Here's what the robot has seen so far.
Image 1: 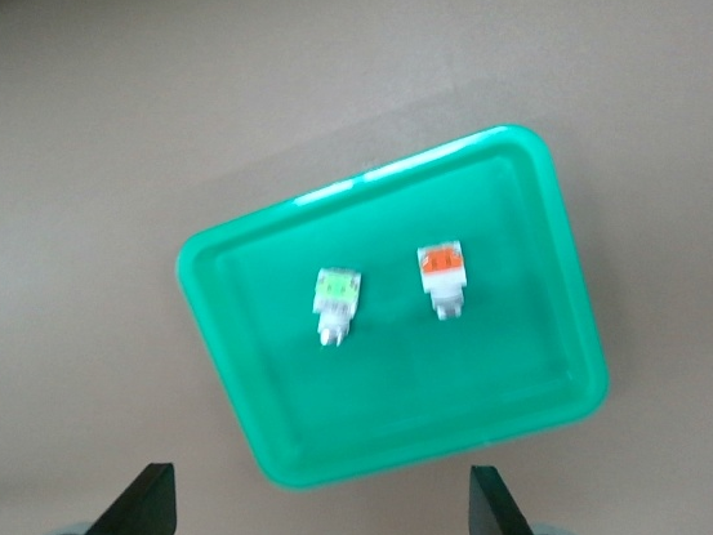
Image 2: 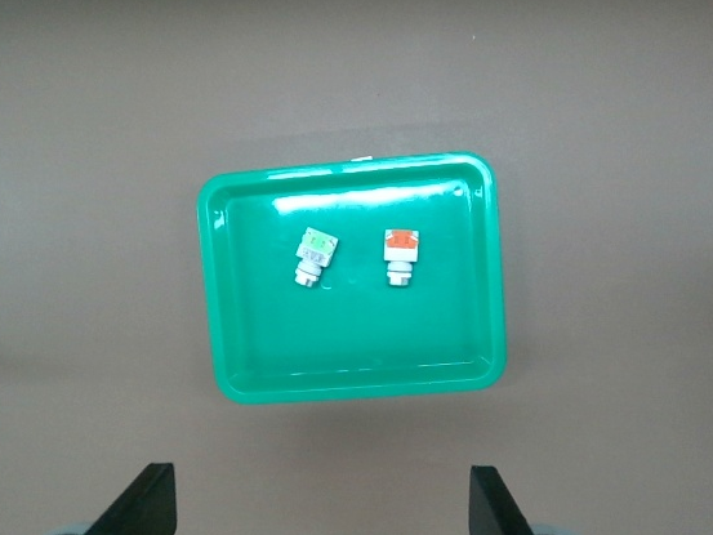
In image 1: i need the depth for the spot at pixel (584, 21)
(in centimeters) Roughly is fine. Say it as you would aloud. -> Forty centimetres.
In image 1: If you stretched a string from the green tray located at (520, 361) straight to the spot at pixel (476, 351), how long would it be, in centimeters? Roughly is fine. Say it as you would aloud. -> Four centimetres.
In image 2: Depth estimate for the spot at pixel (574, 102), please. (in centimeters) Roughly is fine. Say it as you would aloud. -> Fifty-six centimetres.
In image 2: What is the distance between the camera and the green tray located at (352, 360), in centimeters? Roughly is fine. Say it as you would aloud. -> Fifty-nine centimetres.
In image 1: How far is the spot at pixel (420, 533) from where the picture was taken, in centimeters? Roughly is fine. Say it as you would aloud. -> Fifty centimetres.
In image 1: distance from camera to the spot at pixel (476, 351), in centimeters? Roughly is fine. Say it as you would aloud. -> Forty-six centimetres.
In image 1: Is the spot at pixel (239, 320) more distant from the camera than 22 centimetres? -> Yes.
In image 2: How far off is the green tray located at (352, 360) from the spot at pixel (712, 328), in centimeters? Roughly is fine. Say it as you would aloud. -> Forty-one centimetres.
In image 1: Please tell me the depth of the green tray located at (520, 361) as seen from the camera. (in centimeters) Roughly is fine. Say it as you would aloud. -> Forty-six centimetres.
